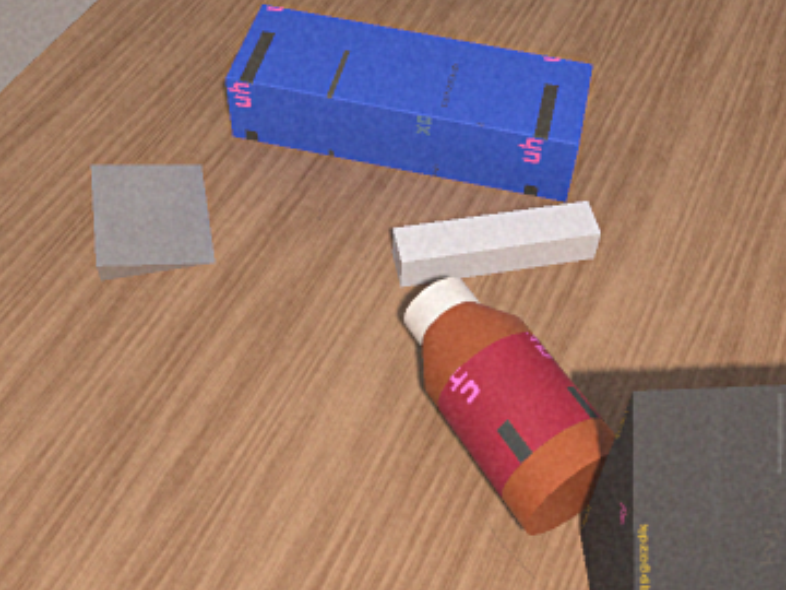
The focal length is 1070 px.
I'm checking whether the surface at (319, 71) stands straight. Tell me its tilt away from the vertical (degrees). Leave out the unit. 90
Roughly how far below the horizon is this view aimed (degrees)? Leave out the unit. 55
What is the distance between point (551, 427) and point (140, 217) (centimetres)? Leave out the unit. 21.8
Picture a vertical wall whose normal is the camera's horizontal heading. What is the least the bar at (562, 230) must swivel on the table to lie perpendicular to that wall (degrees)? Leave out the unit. 77
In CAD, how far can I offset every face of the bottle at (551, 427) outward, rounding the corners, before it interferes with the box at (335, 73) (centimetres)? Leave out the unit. 7.8
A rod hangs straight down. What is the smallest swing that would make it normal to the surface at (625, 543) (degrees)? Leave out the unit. 89
